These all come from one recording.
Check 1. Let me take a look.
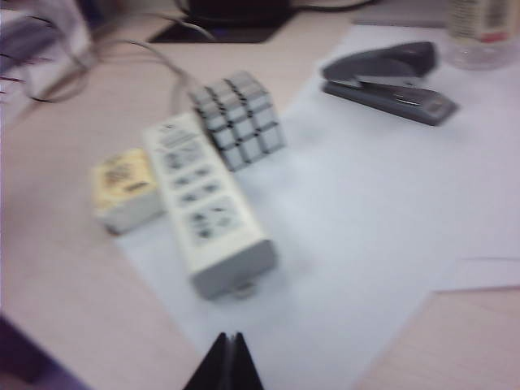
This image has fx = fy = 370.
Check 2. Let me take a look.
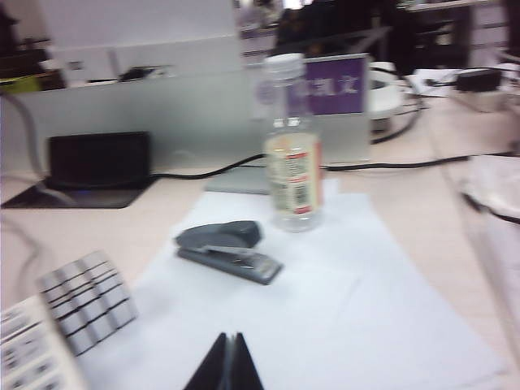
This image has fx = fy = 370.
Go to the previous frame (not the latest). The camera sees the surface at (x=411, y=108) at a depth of 32.1 cm.
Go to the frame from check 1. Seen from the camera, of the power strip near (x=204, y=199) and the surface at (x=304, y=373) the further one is the power strip near (x=204, y=199).
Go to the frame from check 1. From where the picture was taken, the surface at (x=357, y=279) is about 22.5 cm away.
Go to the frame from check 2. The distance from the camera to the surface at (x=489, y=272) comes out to 34.8 cm.
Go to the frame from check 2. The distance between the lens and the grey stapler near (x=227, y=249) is 39.2 cm.
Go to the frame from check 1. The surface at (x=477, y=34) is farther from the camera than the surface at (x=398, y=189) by 6.1 cm.
